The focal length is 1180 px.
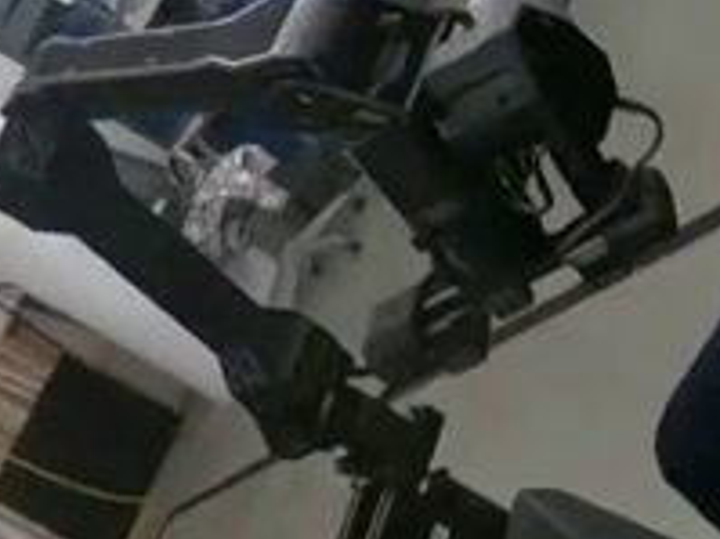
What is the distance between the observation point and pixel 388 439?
3.020 feet

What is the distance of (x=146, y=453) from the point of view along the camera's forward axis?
4844mm

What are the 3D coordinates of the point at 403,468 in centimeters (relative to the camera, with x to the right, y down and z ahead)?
(2.9, 15.3, 91.3)

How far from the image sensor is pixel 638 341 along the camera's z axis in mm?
2554

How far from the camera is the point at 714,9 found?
10.135 feet

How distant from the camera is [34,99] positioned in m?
0.701

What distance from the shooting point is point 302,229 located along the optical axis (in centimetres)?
470.8

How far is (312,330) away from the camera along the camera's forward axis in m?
0.897

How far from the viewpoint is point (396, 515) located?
0.890m

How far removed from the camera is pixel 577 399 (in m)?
2.637
